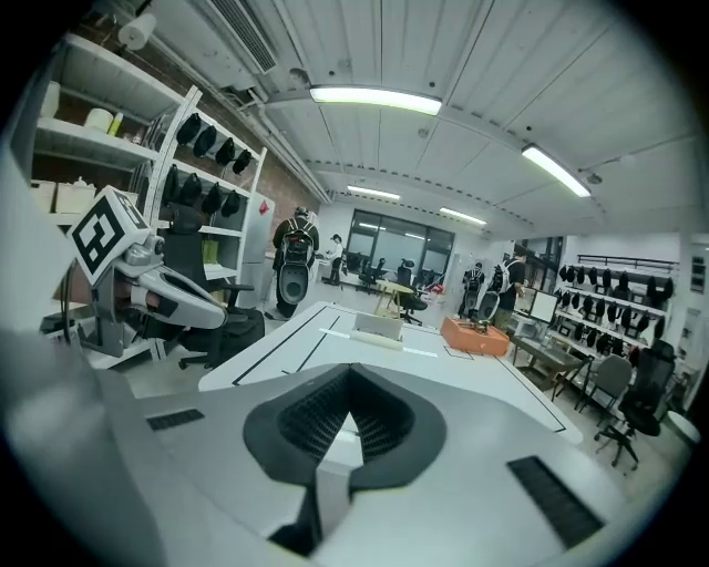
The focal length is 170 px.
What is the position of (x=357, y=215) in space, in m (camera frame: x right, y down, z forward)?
(0.088, -2.003, 4.792)

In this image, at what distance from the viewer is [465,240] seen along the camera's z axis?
4.51m

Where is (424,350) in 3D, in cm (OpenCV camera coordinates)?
(22.6, 21.9, 49.0)

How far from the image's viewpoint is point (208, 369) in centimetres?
61.1

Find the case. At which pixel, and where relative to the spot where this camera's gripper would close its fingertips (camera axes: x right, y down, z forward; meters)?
[377,327], offset (0.084, 0.100, 0.444)

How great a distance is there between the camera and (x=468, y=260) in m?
4.42

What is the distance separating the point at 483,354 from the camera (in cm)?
50.7

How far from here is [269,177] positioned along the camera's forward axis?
2.48 metres

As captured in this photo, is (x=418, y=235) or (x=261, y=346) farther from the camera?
(x=418, y=235)

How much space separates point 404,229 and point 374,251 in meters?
1.11

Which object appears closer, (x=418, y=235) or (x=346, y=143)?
(x=346, y=143)

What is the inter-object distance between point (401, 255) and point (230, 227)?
14.248ft

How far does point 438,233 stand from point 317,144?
399.9cm

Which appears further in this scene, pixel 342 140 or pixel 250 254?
pixel 342 140

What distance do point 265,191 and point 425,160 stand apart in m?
2.79

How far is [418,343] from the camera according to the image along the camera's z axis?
20.91 inches

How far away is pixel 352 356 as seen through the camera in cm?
39.4

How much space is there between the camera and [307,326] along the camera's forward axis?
0.49 metres
